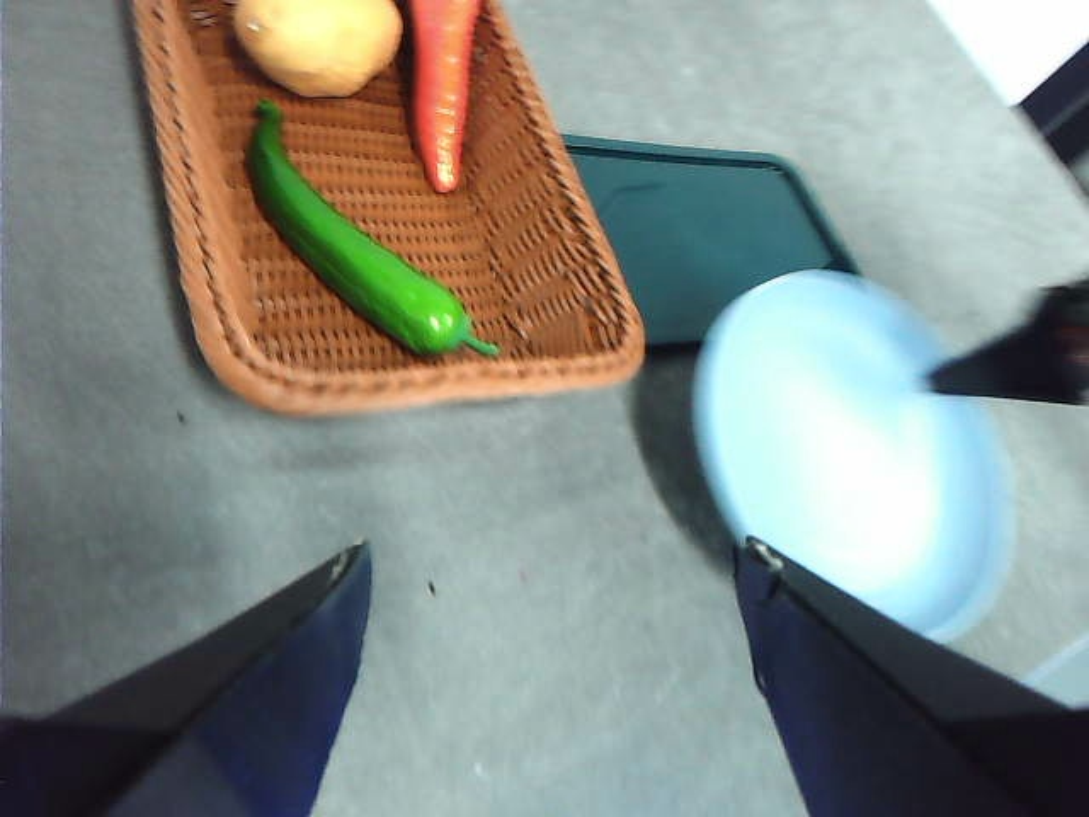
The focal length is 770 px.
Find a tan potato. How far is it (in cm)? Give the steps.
Location: (317, 41)
Opposite edges: (244, 49), (397, 49)
Apparent span = 397 - 244 = 153 px
Physical span ~ 7.7 cm
Distance from the camera = focal length * physical span / apparent span = 770 * 7.7 / 153 = 38.8 cm
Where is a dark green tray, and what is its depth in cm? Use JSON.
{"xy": [698, 232], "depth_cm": 52.7}
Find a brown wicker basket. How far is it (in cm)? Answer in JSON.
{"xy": [562, 281], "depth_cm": 38.8}
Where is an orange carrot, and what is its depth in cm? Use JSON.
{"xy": [443, 84], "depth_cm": 41.3}
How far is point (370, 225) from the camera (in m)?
0.39
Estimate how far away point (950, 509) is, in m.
0.43
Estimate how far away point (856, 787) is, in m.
0.09
